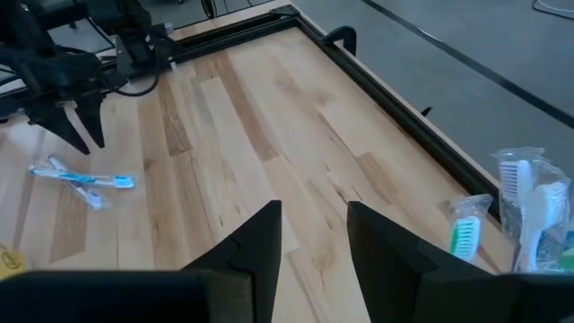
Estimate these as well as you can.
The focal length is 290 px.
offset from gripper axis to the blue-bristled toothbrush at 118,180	27 cm to the left, 13 cm down.
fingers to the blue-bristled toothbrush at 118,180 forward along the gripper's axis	31 cm.
